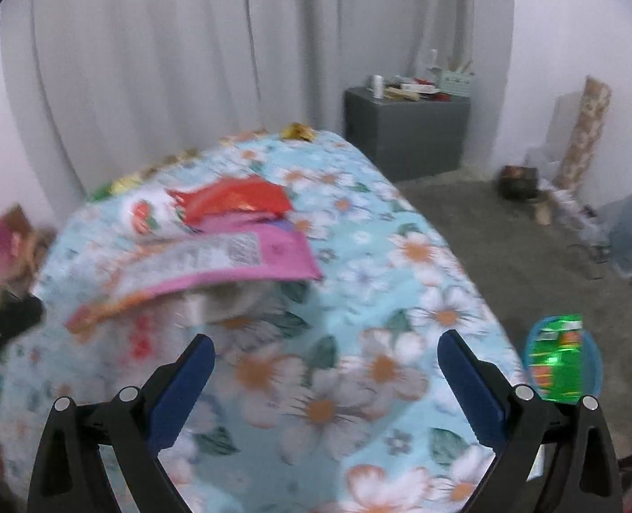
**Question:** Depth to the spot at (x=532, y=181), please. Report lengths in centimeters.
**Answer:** 104.1 cm

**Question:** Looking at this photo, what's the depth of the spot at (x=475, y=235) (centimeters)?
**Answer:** 98.9 cm

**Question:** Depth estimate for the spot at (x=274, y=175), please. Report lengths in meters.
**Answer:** 0.380 m

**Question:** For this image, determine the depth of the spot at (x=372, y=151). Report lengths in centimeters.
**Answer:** 115.1 cm

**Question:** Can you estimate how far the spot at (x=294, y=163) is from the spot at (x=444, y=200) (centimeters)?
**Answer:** 98.6 cm

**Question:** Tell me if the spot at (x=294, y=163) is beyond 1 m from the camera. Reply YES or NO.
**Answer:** NO

